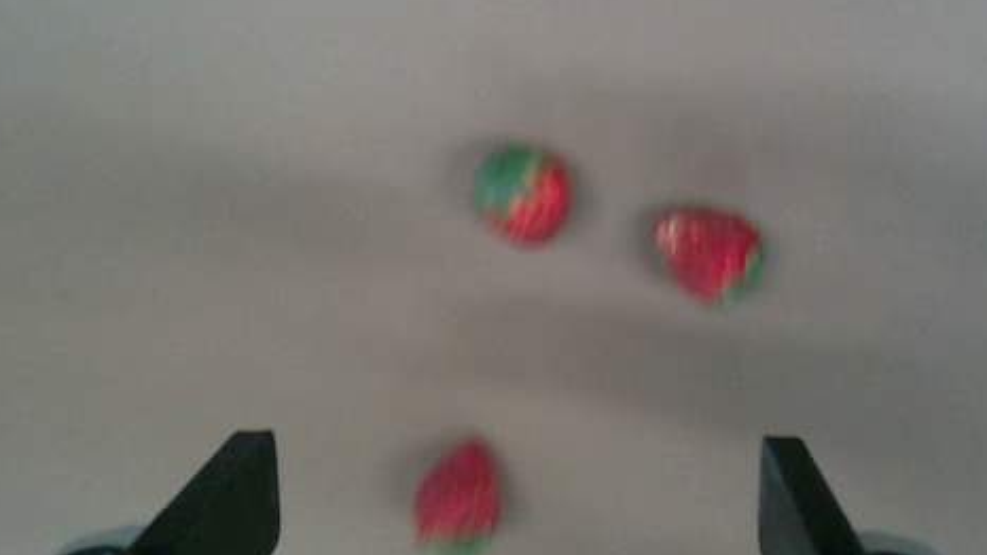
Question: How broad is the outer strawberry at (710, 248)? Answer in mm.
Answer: 32

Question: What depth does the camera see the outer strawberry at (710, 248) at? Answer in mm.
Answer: 264

